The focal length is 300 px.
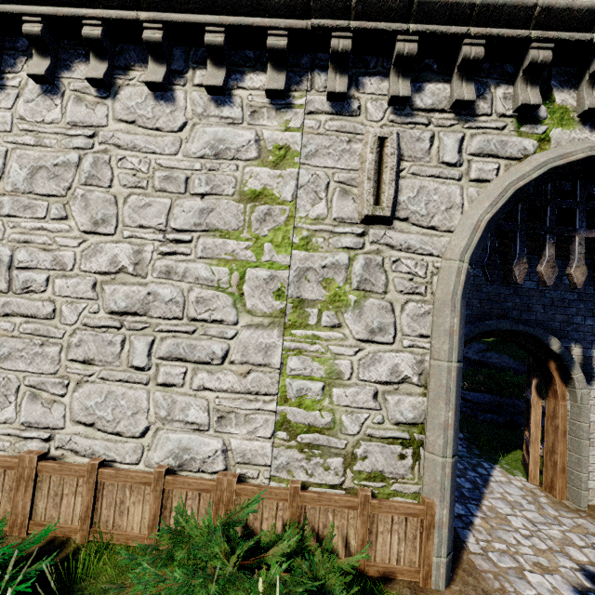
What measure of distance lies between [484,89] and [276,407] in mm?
6141

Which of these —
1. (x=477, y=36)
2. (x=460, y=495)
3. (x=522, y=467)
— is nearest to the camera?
(x=477, y=36)

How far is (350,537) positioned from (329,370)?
93.0 inches

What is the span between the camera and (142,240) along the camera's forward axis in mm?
4879

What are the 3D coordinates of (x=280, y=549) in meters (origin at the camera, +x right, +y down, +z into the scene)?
(-0.19, 2.78, 3.28)

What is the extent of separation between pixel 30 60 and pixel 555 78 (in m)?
8.85

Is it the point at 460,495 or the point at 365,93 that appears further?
the point at 460,495

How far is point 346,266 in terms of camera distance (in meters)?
4.71

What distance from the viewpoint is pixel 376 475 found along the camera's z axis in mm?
4465

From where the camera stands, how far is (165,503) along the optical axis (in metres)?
4.39

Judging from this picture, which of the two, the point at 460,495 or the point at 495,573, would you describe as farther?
the point at 460,495

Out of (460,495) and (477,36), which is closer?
(477,36)

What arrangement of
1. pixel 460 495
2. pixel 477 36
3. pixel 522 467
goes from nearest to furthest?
pixel 477 36 < pixel 460 495 < pixel 522 467

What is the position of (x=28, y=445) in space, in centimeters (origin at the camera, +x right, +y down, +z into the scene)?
(-425, 234, 470)

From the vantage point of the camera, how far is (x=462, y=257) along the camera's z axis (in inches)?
174

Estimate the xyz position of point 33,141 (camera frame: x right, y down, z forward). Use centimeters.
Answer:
(-450, -265, 507)

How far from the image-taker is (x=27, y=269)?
4910mm

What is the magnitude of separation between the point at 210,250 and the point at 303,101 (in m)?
2.93

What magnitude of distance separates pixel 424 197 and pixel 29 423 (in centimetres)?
724

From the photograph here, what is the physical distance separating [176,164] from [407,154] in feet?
12.5

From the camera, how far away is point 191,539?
128 inches

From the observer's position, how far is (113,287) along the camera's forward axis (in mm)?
4840

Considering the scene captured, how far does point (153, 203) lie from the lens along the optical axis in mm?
4918
